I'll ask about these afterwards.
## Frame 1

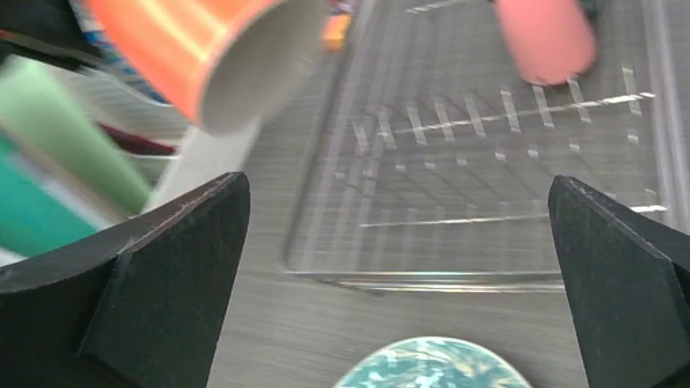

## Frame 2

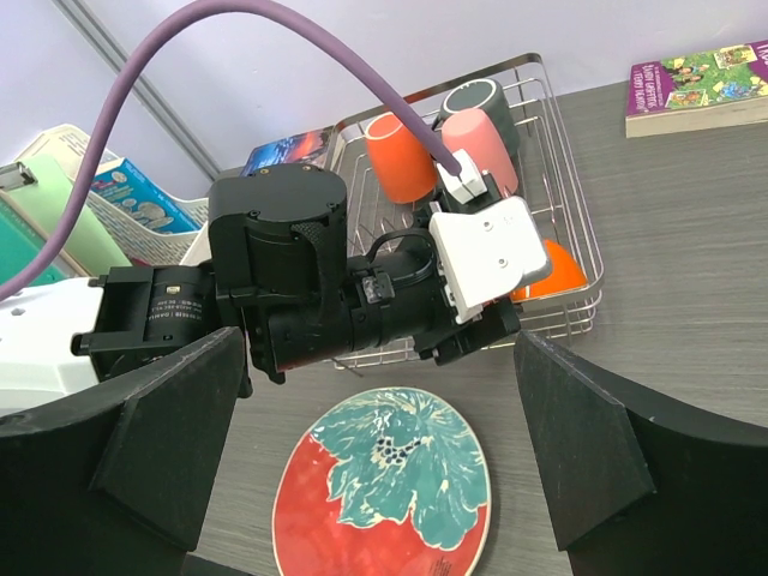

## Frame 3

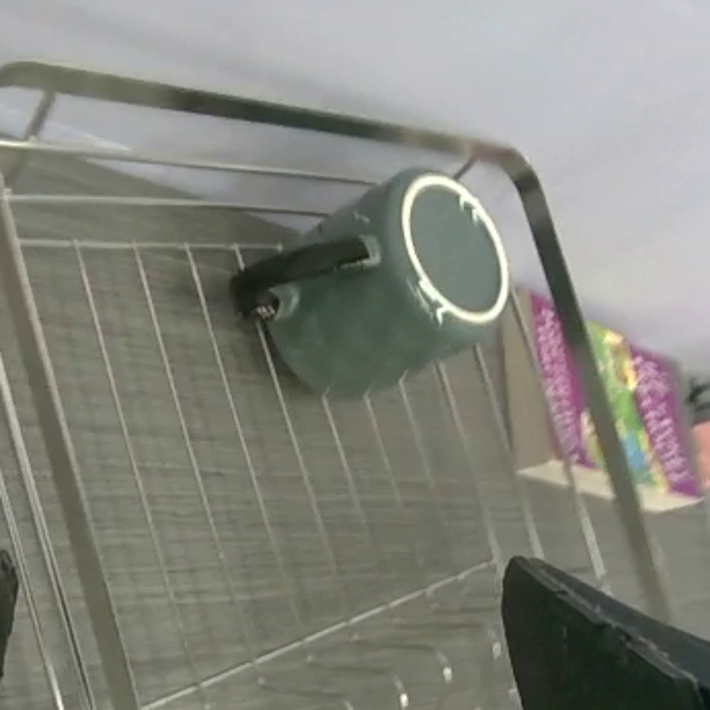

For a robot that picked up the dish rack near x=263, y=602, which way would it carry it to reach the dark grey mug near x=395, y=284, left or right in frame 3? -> right
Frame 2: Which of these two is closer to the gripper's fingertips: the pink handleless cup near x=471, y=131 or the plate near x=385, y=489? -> plate
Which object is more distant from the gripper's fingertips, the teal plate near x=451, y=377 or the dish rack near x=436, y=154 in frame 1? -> dish rack
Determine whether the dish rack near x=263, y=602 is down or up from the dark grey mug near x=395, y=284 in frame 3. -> down
